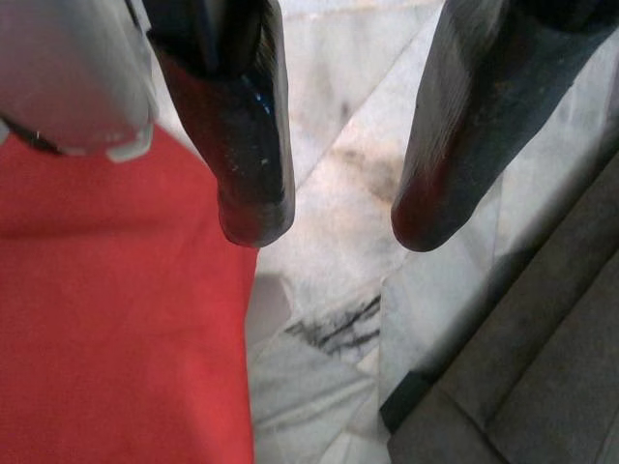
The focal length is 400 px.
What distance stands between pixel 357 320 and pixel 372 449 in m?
0.333

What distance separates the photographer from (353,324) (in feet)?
2.581

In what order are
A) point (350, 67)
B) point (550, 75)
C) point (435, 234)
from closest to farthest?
1. point (550, 75)
2. point (435, 234)
3. point (350, 67)

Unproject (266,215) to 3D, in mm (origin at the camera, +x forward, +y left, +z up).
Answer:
(83, 10, 3)

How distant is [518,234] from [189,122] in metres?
0.929

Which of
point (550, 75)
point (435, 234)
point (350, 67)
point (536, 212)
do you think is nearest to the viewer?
point (550, 75)

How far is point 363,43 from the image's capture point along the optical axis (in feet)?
2.021

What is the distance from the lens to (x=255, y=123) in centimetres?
5.8

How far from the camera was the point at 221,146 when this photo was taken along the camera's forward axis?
0.060 metres

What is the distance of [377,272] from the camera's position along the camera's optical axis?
77.7cm

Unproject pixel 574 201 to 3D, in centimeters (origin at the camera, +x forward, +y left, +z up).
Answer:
(85.7, -57.5, 6.6)

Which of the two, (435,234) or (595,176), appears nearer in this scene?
(435,234)

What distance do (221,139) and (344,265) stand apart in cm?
69.1

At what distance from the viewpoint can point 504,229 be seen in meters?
0.856

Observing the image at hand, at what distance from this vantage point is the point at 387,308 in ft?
2.659

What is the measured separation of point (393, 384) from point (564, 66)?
2.968ft

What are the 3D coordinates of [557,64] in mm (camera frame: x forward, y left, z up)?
(57, -36, 24)

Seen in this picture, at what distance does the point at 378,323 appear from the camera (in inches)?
31.97

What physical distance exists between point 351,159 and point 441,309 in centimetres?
41.7

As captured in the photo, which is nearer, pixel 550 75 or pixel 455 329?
pixel 550 75

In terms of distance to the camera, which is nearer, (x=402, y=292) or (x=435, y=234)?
(x=435, y=234)

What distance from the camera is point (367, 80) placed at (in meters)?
0.639

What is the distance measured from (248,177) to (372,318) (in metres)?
0.769
